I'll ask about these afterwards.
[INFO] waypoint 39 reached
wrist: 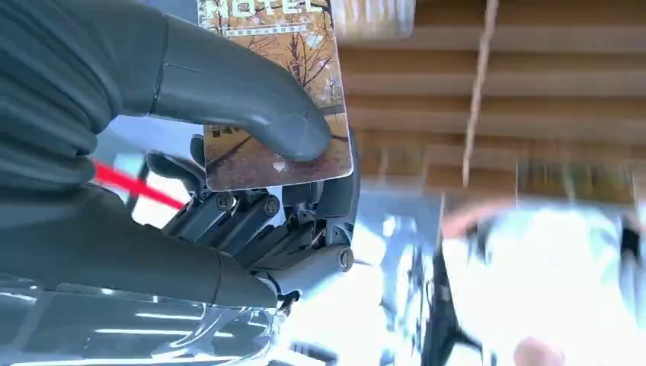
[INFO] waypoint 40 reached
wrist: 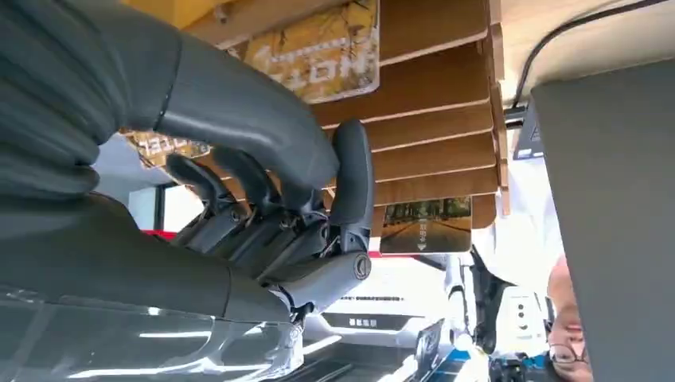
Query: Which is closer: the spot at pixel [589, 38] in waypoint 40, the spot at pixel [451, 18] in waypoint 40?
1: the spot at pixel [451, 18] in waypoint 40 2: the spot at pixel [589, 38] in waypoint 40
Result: 1
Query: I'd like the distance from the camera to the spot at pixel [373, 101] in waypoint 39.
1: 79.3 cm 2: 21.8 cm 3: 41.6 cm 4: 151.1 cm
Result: 2
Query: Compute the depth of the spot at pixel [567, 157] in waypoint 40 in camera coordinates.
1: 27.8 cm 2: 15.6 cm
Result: 1
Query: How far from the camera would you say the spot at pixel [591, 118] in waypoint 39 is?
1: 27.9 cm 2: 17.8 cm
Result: 2
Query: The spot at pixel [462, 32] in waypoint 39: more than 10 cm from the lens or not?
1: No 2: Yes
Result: 2
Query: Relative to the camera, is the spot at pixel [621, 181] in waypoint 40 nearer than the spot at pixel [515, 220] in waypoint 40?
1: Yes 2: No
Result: 1
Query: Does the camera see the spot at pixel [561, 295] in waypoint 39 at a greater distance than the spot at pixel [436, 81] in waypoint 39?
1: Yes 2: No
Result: 1
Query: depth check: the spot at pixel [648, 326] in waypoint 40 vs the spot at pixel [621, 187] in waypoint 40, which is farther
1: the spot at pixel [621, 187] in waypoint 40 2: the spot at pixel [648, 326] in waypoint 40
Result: 1
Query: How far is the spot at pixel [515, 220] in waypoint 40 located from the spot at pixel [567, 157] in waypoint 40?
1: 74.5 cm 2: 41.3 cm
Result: 1
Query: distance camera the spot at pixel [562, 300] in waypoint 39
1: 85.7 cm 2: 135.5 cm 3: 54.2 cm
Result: 1
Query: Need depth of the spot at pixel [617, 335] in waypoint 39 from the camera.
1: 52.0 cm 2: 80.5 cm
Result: 2
